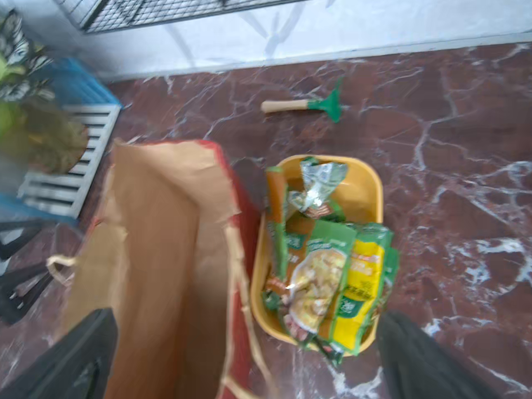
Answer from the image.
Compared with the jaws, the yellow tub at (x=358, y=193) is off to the right.
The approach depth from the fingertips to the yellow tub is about 32.3cm.
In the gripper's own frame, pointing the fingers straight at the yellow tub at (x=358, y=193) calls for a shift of 18.4cm right and 15.7cm down.
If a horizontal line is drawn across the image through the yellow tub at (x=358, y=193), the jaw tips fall below it.
